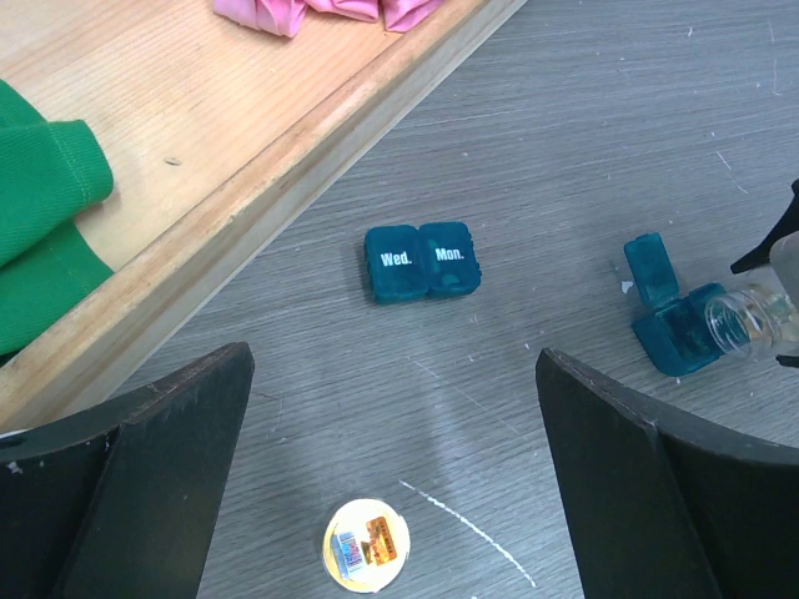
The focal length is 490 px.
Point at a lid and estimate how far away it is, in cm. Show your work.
Location: (647, 256)
Opposite edges: (640, 237), (664, 304)
Apparent span = √((664 − 640)² + (304 − 237)²) = 71 px
Physical span ≈ 4.0 cm
Distance = focal length × physical span ÷ apparent span = 490 × 4.0 ÷ 71 = 27.6 cm
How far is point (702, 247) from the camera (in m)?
0.327
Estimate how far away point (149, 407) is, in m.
0.093
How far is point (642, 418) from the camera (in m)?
0.090
